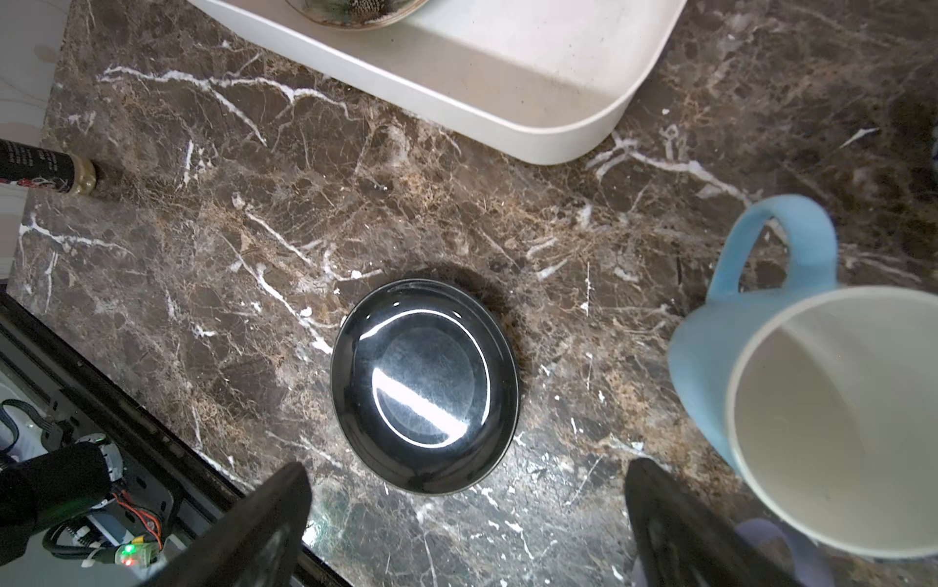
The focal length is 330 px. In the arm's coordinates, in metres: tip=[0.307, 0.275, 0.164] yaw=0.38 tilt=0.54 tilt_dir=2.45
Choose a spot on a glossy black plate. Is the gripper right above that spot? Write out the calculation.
Glossy black plate: pixel (425, 368)
Going straight down, the gripper lands at: (522, 363)
Offset right in the picture ≈ -0.076 m
Offset up in the picture ≈ -0.006 m
Picture right, in the arm's axes = (cos(yaw), sin(yaw)) = (cos(0.38), sin(0.38)) = (0.929, 0.371)
Picture up, in the arm's axes = (-sin(yaw), cos(yaw)) = (-0.371, 0.929)
Move = offset right × picture right + offset up × picture up = -0.076 × (0.929, 0.371) + (-0.006) × (-0.371, 0.929) = (-0.068, -0.034) m
Target = tip + move = (0.307, 0.275) + (-0.068, -0.034) = (0.239, 0.241) m
Distance to move = √((-0.068)² + (-0.034)²) = 0.076 m
Lined up (within 0.02 m)? 0.076 ≥ 0.02, so no
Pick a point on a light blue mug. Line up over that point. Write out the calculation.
Light blue mug: pixel (835, 465)
Going straight down, the gripper lands at: (522, 363)
Offset right in the picture ≈ 0.135 m
Offset up in the picture ≈ -0.018 m
Picture right, in the arm's axes = (cos(yaw), sin(yaw)) = (cos(0.38), sin(0.38)) = (0.929, 0.371)
Picture up, in the arm's axes = (-sin(yaw), cos(yaw)) = (-0.371, 0.929)
Move = offset right × picture right + offset up × picture up = 0.135 × (0.929, 0.371) + (-0.018) × (-0.371, 0.929) = (0.132, 0.033) m
Target = tip + move = (0.307, 0.275) + (0.132, 0.033) = (0.439, 0.308) m
Distance to move = √(0.132² + 0.033²) = 0.136 m
Lined up before the move (within 0.02 m)? 0.136 ≥ 0.02, so no
